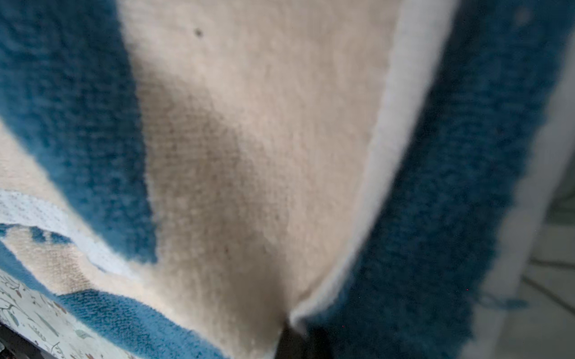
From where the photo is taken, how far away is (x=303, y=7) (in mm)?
48

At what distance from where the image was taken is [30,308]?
0.28 m

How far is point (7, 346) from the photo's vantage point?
390mm

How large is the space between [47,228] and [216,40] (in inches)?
5.23

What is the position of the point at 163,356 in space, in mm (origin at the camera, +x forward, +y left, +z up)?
(171, 66, -89)

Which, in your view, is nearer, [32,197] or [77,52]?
[77,52]

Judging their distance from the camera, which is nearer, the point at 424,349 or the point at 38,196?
the point at 424,349

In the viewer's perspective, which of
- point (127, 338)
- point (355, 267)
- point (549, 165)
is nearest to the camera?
point (549, 165)

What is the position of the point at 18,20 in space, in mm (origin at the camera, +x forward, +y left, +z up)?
(56, 48, 27)

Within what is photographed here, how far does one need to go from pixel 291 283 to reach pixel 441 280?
4.0 cm

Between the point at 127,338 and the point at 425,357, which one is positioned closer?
the point at 425,357

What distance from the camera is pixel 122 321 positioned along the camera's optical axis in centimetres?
17.3

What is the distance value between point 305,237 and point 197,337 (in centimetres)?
8.9

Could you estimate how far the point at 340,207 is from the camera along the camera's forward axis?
6.8cm

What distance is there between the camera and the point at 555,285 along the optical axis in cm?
5.6

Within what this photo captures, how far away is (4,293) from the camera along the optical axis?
0.30 m

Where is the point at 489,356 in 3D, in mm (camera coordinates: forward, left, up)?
(71, -49, -40)

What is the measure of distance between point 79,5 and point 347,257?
73mm

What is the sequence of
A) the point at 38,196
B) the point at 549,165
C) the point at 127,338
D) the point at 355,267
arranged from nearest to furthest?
1. the point at 549,165
2. the point at 355,267
3. the point at 38,196
4. the point at 127,338

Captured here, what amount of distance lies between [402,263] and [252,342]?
0.185 feet

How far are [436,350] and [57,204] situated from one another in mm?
139

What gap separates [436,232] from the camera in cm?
6.2

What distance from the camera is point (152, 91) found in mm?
61
